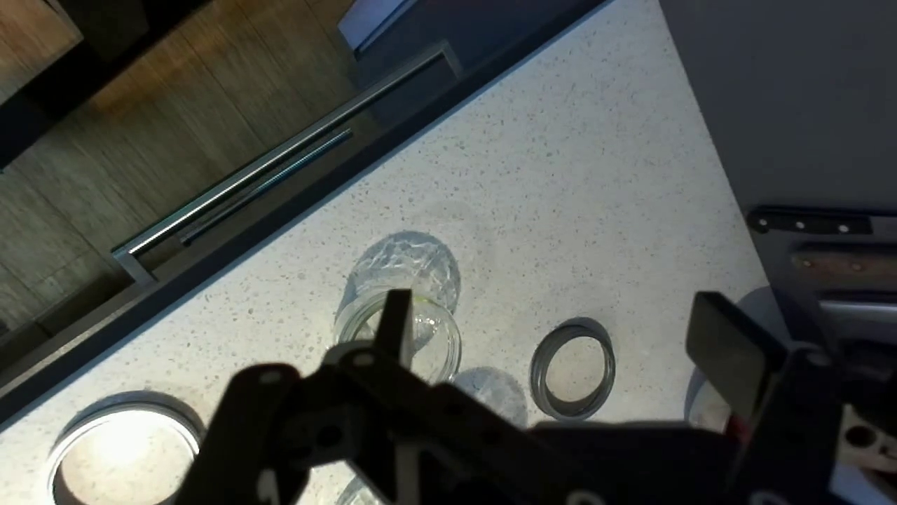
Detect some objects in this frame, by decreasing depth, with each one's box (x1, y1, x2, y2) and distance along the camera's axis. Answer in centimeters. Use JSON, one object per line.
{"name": "brown handled knife", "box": [791, 248, 897, 282], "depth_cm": 49.3}
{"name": "black ring", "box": [530, 318, 616, 421], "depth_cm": 48.3}
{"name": "clear glass jar", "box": [334, 231, 461, 384], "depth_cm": 40.0}
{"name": "round metal lid", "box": [44, 392, 203, 505], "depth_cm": 32.4}

